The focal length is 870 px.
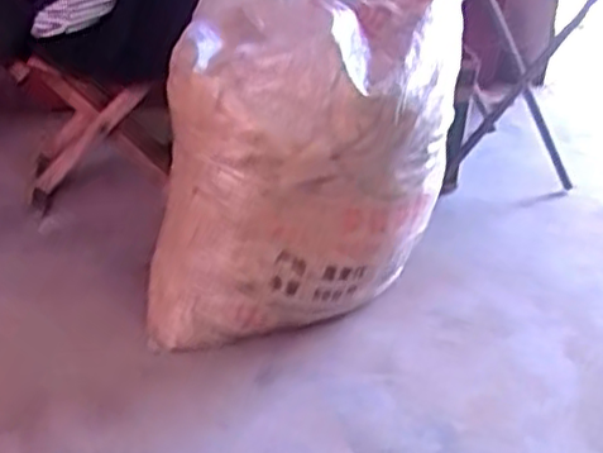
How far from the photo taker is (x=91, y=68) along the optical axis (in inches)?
54.89

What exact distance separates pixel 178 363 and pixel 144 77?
53.8 centimetres

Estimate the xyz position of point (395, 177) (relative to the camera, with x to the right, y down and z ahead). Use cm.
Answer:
(12.6, -6.5, 117.9)

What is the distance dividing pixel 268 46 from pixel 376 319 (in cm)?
44.4

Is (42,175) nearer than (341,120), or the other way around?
(341,120)

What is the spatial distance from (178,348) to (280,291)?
0.520 ft

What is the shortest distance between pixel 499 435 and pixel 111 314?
0.60 m

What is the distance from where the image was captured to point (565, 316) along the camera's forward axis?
1.37 meters

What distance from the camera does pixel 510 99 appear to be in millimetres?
1884

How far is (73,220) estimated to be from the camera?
1.47 metres

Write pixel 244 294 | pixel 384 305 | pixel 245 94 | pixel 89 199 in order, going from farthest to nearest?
pixel 89 199, pixel 384 305, pixel 244 294, pixel 245 94

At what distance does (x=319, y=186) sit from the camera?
1129 mm

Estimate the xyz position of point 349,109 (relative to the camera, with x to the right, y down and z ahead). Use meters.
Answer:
(0.060, -0.146, 1.094)

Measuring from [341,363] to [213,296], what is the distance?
8.00 inches

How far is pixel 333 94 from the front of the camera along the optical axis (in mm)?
1084

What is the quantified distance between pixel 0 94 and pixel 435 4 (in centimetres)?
88.0

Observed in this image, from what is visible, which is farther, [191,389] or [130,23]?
[130,23]

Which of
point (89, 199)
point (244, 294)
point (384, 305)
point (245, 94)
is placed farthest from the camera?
point (89, 199)

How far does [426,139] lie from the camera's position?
1.15 metres

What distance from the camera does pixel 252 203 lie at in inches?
44.64

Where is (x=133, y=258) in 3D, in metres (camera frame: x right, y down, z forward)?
(-0.273, 0.052, 1.395)

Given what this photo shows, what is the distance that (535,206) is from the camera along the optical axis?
66.30 inches

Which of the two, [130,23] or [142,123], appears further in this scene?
[142,123]
